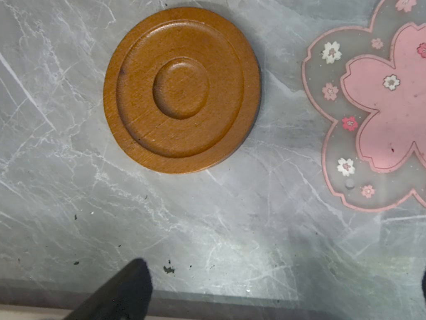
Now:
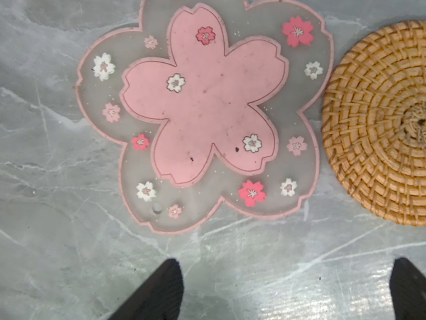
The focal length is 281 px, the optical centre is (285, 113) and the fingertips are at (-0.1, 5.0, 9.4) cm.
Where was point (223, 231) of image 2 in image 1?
[404, 221]
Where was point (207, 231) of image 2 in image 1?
[390, 217]
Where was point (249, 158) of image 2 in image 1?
out of view
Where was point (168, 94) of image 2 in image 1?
[383, 90]
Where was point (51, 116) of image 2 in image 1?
[272, 81]
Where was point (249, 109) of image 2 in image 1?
out of view
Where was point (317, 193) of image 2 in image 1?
out of view
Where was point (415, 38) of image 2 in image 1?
out of view
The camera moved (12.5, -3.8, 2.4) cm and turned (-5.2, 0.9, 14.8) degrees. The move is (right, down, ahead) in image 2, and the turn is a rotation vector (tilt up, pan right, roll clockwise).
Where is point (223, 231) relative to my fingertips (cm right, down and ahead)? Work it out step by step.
Same point in image 1: (404, 221)
Lens distortion: small
With the camera's turn undone = (404, 221) rotated by (5.2, -0.9, -14.8) degrees = (416, 160)
Parallax in x = 416 − 223 = 193 px
Pixels from centre = 416 − 285 = 131 px
Depth = (focal length × move right − pixels from centre × move ahead) / parallax = (281 × 12.5 − 131 × 2.4) / 193 = (3512.5 − 314.4) / 193 = 3198.1 / 193 = 16.6 cm
Right of the camera ≈ -3.7 cm
Down from the camera ≈ 6.6 cm
From the fingertips = (right, down, depth) − fingertips = (-3.7, 6.6, 16.6) − (-0.1, 5.0, 9.4) = (-3.6, 1.6, 7.2) cm
Between the fingers? no
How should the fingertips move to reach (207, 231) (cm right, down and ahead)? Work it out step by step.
Same point in image 1: (390, 217)
Lens distortion: small
With the camera's turn undone = (390, 217) rotated by (5.2, -0.9, -14.8) degrees = (402, 160)
Parallax in x = 402 − 207 = 195 px
Pixels from centre = 402 − 285 = 117 px
Depth = (focal length × move right − pixels from centre × move ahead) / parallax = (281 × 12.5 − 117 × 2.4) / 195 = (3512.5 − 280.8) / 195 = 3231.7 / 195 = 16.6 cm
Right of the camera ≈ -4.6 cm
Down from the camera ≈ 6.6 cm
From the fingertips = (right, down, depth) − fingertips = (-4.6, 6.6, 16.6) − (-0.1, 5.0, 9.4) = (-4.5, 1.6, 7.2) cm
Between the fingers? no
